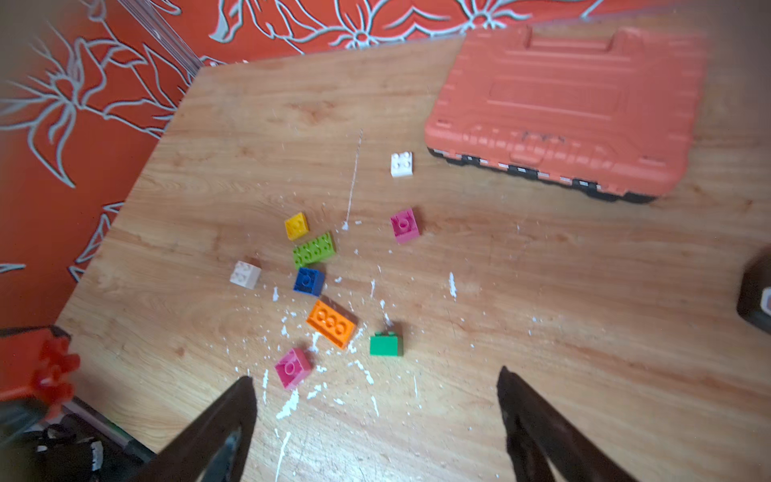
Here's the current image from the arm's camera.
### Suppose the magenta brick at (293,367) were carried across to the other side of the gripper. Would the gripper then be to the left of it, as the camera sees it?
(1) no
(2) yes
(2)

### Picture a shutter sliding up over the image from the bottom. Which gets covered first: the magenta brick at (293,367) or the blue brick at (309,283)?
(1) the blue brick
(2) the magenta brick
(2)

